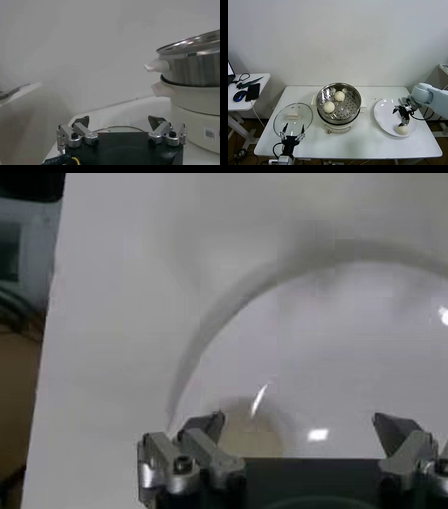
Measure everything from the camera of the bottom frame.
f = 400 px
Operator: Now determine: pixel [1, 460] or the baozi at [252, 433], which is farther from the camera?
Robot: Pixel [1, 460], it's more distant.
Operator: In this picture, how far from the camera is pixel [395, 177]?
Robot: It's roughly 32.2 centimeters from the lens.
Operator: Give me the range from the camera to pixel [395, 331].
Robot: Roughly 31.5 centimeters from the viewpoint.
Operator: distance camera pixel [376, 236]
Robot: I'd estimate 32.3 centimeters.
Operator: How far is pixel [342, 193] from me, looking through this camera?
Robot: Roughly 32.5 centimeters.
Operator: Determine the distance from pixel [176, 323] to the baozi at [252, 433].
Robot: Looks like 11.1 centimeters.
